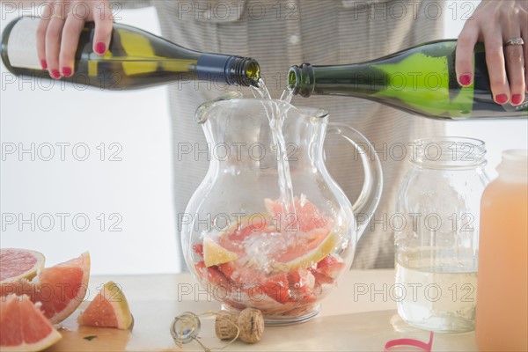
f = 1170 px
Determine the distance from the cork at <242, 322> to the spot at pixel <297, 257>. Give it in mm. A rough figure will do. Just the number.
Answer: 82
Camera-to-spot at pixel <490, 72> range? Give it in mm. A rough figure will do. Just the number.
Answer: 1235
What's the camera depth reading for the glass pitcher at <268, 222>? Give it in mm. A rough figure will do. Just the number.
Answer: 1141
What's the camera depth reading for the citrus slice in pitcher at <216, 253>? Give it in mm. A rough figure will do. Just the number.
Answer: 1129
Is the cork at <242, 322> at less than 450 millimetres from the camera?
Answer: No
